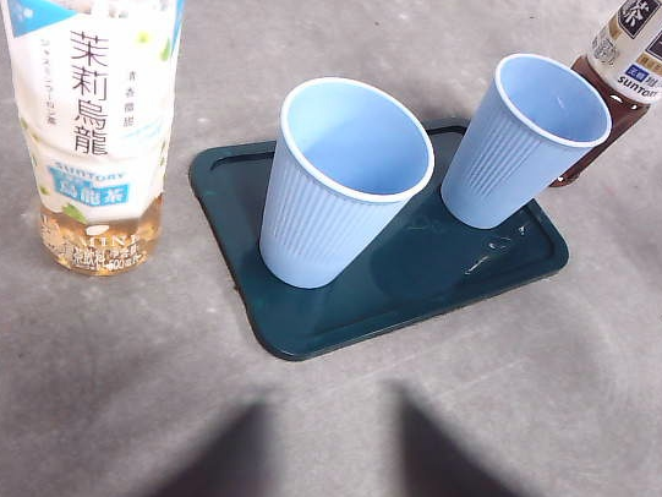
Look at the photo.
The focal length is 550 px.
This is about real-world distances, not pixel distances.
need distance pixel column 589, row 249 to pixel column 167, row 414 36.3 cm
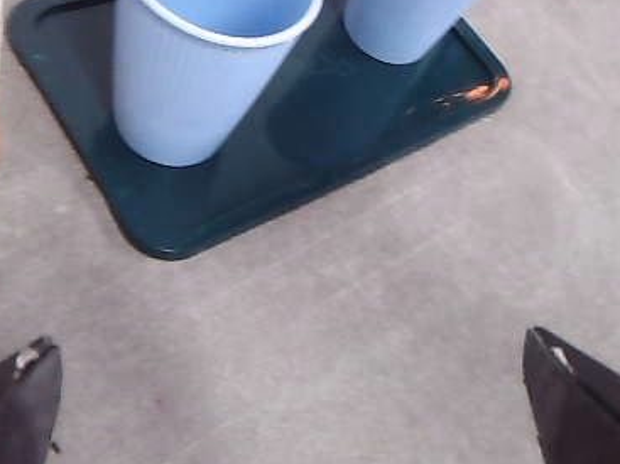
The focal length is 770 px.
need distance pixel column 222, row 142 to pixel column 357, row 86 10.6 cm
